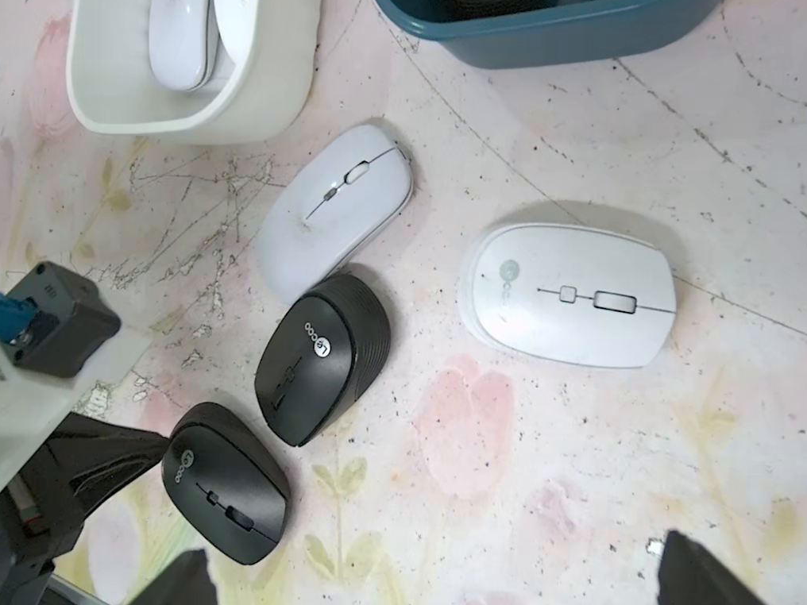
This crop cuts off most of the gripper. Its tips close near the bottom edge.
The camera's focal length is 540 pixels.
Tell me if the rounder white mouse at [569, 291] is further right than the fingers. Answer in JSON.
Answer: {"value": true}
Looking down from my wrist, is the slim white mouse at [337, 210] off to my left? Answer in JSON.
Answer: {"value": true}
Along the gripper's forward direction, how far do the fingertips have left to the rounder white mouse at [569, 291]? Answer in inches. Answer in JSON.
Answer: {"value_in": 5.4}
